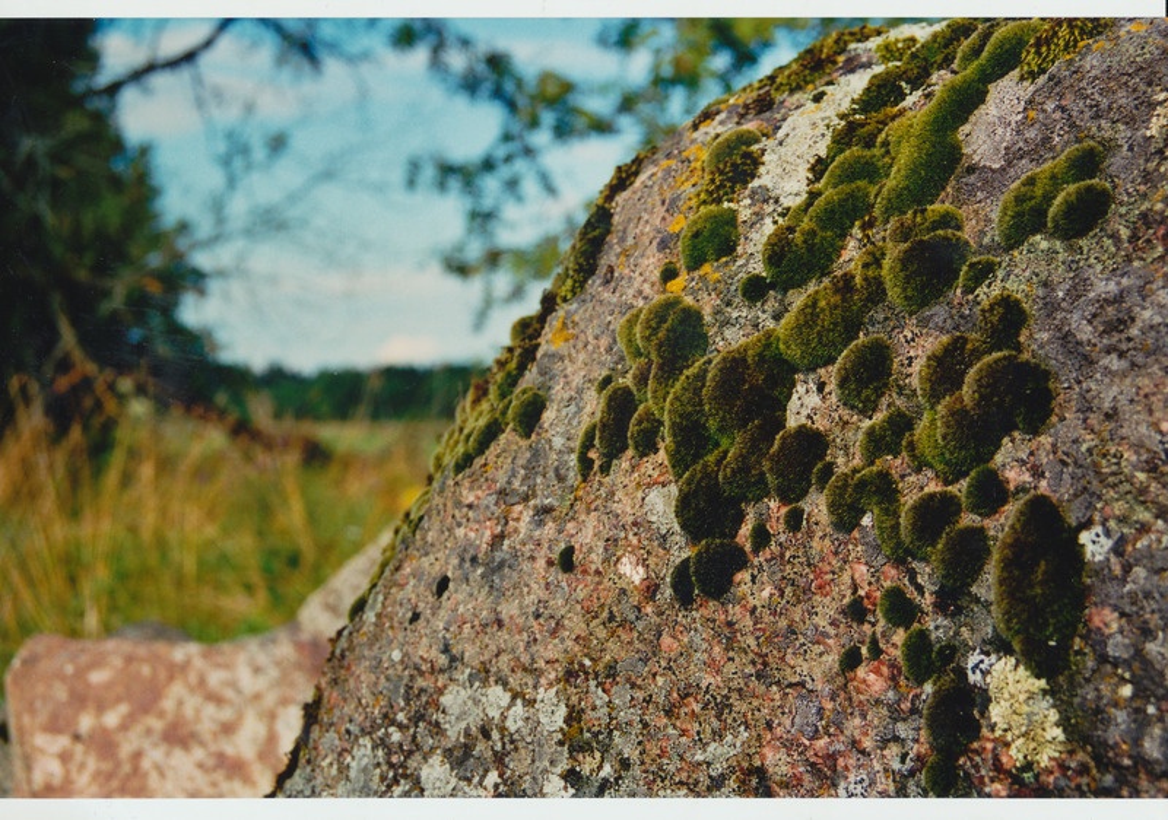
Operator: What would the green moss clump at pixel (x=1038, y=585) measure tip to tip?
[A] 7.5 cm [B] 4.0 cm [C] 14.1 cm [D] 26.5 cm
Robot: [A]
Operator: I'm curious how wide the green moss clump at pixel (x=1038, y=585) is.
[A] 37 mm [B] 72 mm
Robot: [A]
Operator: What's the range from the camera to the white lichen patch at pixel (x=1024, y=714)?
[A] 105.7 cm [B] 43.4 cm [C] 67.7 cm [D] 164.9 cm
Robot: [B]
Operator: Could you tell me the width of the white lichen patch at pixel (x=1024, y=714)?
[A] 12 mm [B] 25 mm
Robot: [B]
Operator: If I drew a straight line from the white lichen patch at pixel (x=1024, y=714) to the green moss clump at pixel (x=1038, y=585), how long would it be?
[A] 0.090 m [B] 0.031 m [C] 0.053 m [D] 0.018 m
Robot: [C]
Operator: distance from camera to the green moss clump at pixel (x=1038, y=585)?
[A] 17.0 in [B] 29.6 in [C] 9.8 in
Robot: [A]
